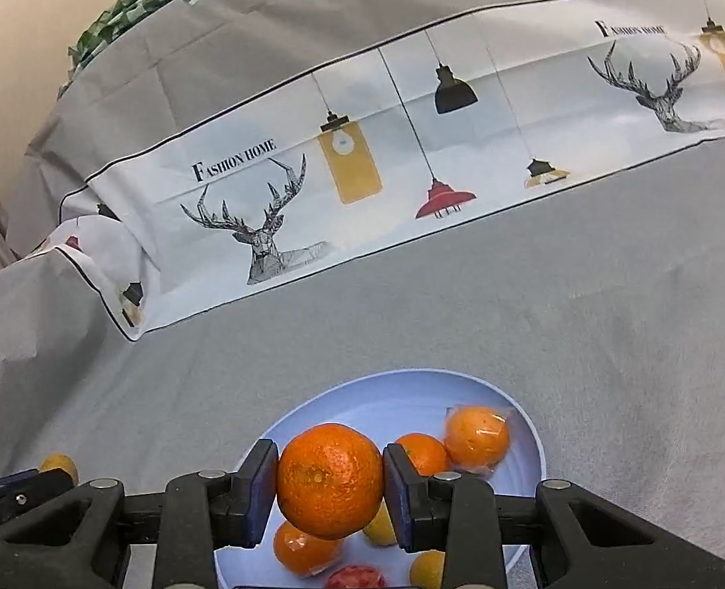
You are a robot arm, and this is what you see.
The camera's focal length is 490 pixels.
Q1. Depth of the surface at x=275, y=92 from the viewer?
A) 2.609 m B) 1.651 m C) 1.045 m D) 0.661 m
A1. D)

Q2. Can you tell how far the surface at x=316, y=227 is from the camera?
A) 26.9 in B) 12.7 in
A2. A)

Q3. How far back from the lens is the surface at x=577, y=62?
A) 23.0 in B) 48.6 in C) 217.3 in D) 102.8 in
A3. A)

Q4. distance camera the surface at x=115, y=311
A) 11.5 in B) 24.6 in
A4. B)

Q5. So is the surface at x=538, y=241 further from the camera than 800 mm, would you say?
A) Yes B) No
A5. B)

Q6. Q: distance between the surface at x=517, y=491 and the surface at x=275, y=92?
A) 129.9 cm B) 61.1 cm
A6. B)

